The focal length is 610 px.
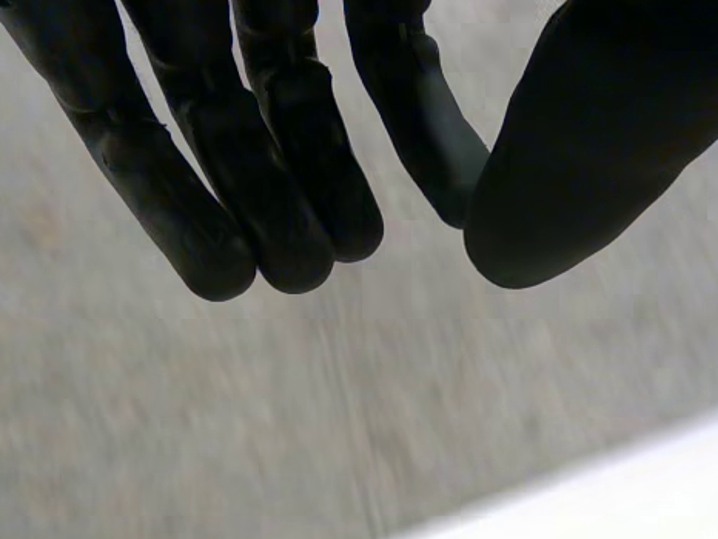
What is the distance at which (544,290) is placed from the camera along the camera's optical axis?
720 mm

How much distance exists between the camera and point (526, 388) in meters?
0.709

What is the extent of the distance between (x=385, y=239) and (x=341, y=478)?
26.2 centimetres

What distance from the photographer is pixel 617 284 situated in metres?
0.754

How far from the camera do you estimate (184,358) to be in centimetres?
59.4

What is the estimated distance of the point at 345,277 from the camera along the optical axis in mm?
648

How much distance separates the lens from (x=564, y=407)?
724 mm

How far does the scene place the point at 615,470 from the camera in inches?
27.84

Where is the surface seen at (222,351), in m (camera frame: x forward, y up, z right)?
(0.605, -0.083, -0.137)

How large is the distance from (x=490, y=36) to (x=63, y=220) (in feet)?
1.653

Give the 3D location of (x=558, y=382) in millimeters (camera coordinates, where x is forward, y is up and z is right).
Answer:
(722, -137, 241)

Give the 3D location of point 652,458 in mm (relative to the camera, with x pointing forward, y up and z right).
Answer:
(720, -230, 358)

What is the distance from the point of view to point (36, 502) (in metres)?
0.549

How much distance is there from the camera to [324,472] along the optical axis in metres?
0.631

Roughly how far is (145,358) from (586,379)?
20.14 inches

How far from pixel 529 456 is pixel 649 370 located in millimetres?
202

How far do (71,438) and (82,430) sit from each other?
12 mm

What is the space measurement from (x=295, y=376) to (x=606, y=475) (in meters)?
0.390

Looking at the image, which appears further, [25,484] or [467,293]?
[467,293]
